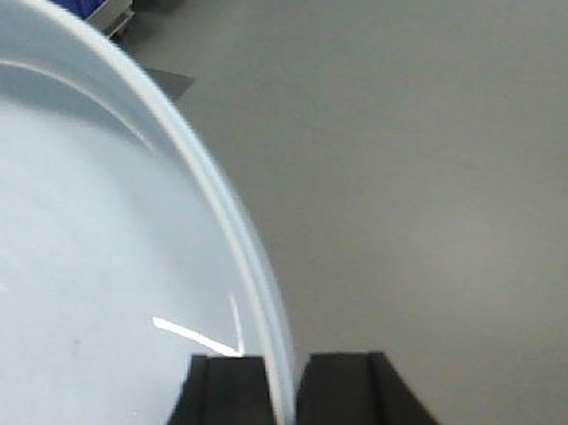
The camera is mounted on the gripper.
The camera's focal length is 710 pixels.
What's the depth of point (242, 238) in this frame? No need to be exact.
0.1 m
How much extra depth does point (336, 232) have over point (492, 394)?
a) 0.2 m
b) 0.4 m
a) 0.2 m
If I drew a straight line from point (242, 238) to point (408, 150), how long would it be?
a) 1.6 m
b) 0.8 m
a) 1.6 m
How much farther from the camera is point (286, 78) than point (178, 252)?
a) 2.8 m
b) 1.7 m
b) 1.7 m
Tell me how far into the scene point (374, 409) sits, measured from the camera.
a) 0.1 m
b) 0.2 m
a) 0.1 m
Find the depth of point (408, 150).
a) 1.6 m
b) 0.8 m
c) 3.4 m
a) 1.6 m
